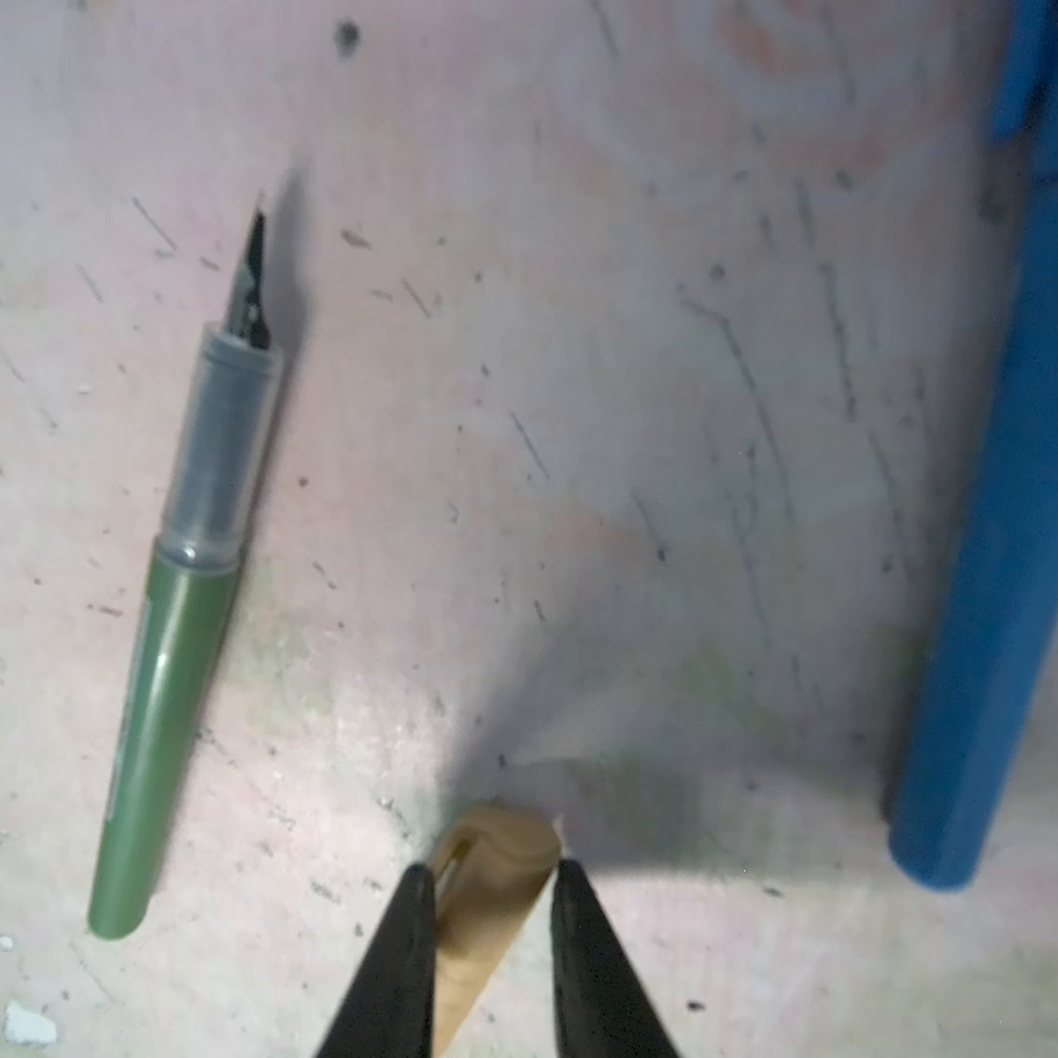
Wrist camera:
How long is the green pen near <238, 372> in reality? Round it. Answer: Looks like 12 cm.
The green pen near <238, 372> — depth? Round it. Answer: 8 cm from the camera.
